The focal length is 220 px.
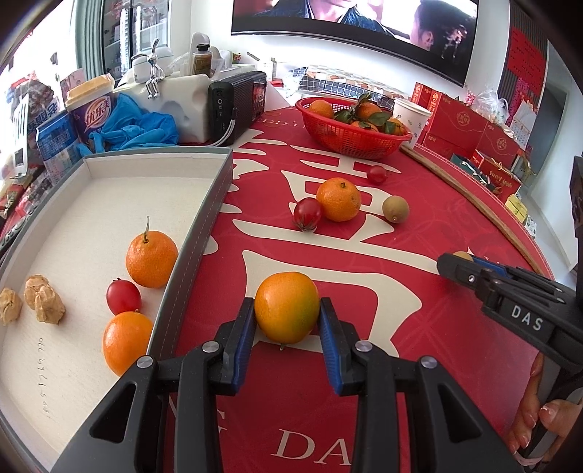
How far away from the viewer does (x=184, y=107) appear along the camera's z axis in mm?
215

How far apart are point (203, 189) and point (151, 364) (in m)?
0.17

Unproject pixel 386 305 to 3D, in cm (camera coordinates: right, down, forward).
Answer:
(6.7, 3.8, 13.7)

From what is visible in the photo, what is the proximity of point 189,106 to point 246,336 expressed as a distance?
26.6 cm

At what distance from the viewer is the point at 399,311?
0.14 m

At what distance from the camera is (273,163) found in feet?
0.78

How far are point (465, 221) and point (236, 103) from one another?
0.32m

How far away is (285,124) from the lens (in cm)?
32.6

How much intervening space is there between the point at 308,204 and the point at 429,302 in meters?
0.12

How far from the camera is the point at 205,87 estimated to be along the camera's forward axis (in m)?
0.20

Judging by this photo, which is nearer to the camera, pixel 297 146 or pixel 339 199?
pixel 339 199

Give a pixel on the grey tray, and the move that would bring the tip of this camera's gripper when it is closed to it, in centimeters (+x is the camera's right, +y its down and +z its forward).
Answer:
[199, 233], offset (-5.3, -4.4, 0.0)

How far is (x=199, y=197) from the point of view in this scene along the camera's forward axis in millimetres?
187

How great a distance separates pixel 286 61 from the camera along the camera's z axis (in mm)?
1271

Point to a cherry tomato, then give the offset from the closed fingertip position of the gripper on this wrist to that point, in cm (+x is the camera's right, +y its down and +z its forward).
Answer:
[123, 297], offset (-9.3, -0.7, -2.9)

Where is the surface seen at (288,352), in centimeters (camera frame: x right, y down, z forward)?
(0.1, 5.7, 11.4)

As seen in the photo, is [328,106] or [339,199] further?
[328,106]

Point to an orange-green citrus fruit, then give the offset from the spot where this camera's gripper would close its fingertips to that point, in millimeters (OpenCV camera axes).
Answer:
(286, 307), offset (0, -8, -32)

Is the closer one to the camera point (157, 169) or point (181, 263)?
point (181, 263)

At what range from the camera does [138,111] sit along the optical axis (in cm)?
21.2
